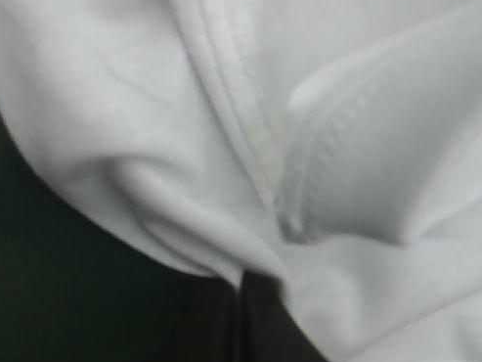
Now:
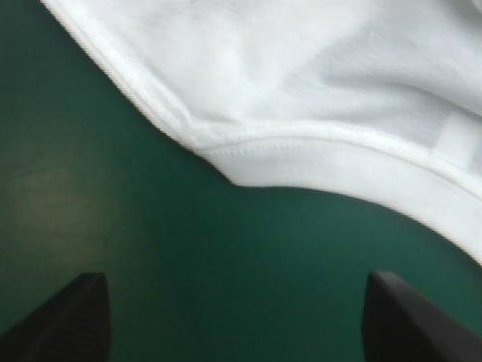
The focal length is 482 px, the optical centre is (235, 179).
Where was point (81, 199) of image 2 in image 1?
out of view
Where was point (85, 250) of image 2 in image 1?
out of view
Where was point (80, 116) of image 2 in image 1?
out of view
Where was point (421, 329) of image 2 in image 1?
on the gripper
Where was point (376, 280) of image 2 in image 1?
on the gripper
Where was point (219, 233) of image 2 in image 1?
out of view
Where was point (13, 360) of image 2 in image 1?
on the gripper
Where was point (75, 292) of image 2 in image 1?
on the gripper
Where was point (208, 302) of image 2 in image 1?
out of view
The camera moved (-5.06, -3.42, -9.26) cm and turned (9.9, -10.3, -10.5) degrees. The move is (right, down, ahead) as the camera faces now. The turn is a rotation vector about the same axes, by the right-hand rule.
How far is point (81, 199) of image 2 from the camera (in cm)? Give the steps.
Match in image 1: out of view, so can't triangulate
Depth by eye ≈ 18.3 cm
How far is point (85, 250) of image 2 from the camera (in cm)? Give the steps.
Match in image 1: out of view, so can't triangulate
Depth by eye ≈ 18.8 cm
